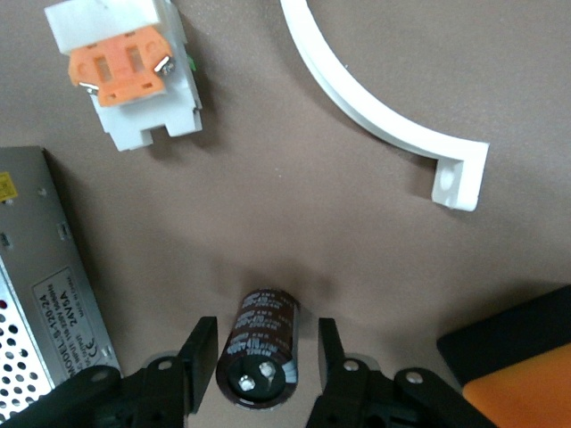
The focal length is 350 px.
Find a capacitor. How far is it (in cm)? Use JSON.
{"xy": [260, 346], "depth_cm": 11.9}
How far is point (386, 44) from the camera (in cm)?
13.4
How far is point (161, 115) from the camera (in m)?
0.122
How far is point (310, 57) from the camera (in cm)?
11.8
